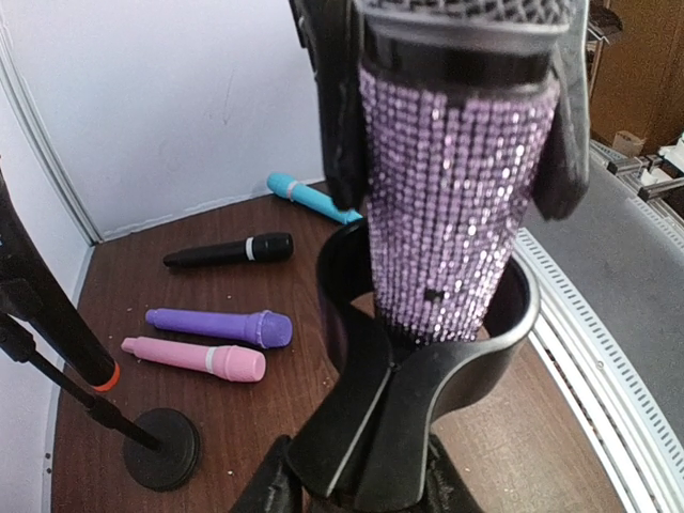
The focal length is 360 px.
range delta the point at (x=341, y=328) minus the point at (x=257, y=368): -31.4 cm
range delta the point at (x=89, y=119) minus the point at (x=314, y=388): 10.7 cm
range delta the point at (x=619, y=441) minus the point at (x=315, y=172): -43.8 cm
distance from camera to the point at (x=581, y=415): 36.1 cm
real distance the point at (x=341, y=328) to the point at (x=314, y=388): 35.3 cm
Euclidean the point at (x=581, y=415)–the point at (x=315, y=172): 67.0 cm
